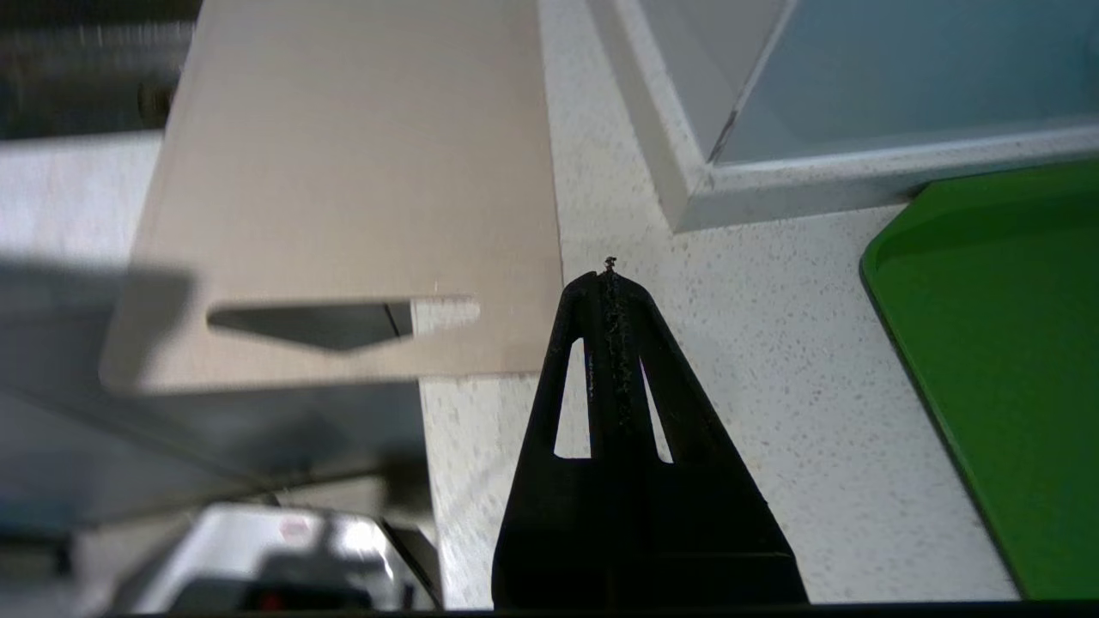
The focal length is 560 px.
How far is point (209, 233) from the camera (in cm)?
32.7
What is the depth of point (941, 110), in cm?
31.6
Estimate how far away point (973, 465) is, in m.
0.29
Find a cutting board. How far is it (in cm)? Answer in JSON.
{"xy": [353, 185], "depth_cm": 34.9}
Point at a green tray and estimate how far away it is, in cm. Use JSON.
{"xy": [982, 260], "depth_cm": 36.6}
